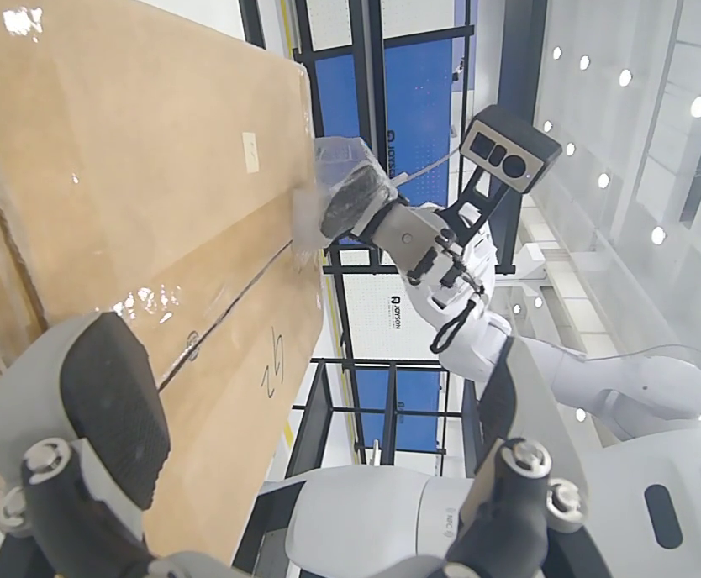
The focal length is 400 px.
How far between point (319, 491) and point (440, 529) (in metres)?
0.192

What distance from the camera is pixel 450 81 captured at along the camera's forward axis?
2790mm

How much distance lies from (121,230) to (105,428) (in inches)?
2.41

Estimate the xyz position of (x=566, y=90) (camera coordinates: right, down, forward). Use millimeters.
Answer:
(2984, -2751, 6001)

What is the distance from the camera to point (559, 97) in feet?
19.909

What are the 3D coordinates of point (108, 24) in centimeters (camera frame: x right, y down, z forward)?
(-6.7, -7.4, 10.8)

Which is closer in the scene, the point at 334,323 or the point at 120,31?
the point at 120,31

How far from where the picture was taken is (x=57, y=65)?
0.091 m

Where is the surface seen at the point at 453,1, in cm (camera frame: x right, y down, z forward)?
(62.4, -174.9, 260.1)

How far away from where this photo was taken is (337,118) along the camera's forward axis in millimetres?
2997

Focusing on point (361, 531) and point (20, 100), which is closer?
point (20, 100)

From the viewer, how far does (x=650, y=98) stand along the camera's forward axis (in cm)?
496.1

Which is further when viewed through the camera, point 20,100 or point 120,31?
point 120,31

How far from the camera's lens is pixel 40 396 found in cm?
7.0

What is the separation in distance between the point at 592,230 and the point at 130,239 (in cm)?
658.8

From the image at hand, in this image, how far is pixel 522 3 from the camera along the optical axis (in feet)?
2.777

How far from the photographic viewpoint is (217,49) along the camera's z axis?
0.581ft

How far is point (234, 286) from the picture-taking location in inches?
7.60

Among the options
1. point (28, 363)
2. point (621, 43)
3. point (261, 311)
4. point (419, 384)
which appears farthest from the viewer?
point (621, 43)

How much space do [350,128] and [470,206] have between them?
2830 millimetres

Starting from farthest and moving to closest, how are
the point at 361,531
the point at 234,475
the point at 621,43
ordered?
1. the point at 621,43
2. the point at 361,531
3. the point at 234,475

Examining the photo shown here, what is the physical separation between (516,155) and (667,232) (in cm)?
622.6

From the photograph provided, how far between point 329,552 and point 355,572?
1.85 inches
